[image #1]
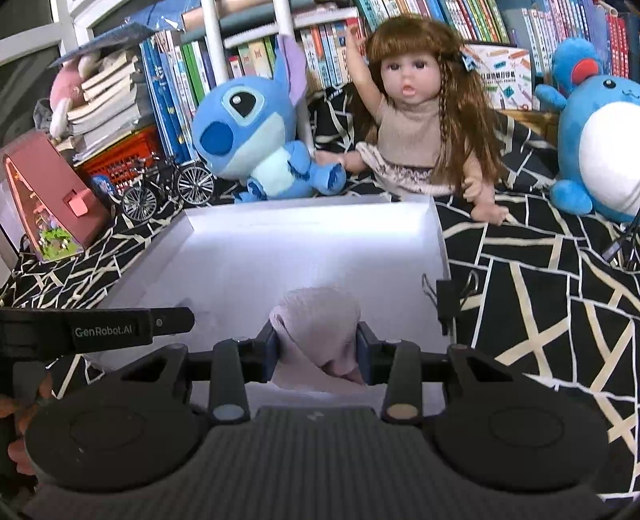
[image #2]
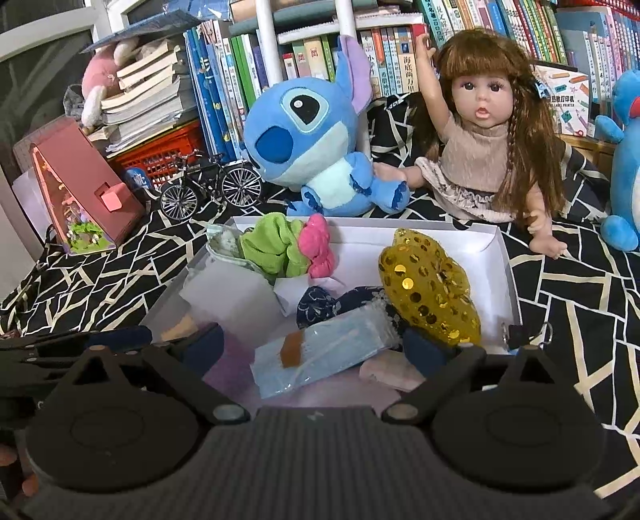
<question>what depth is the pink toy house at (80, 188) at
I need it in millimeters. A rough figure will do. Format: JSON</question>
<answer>{"value_mm": 382}</answer>
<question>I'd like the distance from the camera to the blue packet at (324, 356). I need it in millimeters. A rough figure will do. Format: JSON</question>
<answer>{"value_mm": 162}</answer>
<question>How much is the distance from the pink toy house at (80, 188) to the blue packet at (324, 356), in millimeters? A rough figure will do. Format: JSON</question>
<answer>{"value_mm": 494}</answer>
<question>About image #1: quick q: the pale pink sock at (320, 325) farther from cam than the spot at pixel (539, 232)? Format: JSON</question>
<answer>{"value": false}</answer>
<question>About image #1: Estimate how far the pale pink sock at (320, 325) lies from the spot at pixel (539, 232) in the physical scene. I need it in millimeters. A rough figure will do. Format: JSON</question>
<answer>{"value_mm": 265}</answer>
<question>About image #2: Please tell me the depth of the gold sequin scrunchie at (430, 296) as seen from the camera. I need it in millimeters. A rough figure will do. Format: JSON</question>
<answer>{"value_mm": 152}</answer>
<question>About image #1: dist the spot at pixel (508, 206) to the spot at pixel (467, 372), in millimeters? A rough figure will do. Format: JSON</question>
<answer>{"value_mm": 302}</answer>
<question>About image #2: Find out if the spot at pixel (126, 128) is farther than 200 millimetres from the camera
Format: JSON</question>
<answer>{"value": true}</answer>
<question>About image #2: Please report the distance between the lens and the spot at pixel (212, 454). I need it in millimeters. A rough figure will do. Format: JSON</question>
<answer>{"value_mm": 46}</answer>
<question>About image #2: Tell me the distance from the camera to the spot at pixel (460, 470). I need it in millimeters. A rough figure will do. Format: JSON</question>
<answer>{"value_mm": 40}</answer>
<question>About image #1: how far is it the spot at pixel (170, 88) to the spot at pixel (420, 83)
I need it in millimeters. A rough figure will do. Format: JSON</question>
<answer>{"value_mm": 376}</answer>
